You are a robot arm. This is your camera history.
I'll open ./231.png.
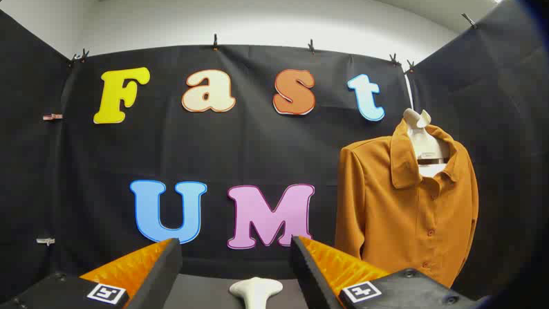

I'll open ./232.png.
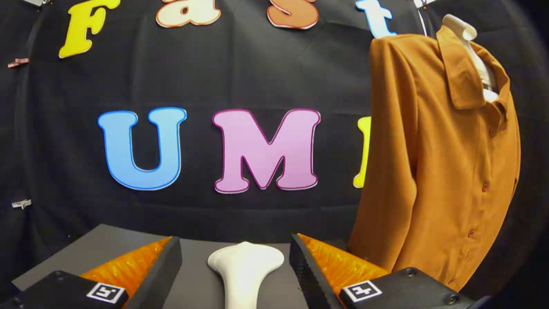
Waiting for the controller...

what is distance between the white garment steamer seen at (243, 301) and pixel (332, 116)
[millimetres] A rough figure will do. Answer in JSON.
{"result_mm": 704}
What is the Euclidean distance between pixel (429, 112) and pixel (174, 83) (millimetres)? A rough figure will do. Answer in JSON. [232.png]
{"result_mm": 727}
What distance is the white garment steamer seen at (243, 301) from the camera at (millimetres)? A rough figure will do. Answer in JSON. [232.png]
{"result_mm": 229}
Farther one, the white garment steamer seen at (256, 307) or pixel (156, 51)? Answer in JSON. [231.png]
{"result": "pixel (156, 51)"}
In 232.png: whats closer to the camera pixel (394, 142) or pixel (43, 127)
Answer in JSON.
{"result": "pixel (394, 142)"}
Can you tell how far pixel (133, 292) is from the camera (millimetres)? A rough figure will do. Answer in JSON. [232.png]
{"result_mm": 67}
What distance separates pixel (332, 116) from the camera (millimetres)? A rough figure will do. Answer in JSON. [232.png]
{"result_mm": 780}
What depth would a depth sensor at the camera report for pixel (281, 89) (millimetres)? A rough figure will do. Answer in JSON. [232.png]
{"result_mm": 746}
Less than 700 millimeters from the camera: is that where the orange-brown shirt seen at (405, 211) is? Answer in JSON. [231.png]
{"result": true}
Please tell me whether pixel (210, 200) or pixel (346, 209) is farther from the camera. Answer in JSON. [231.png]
{"result": "pixel (210, 200)"}
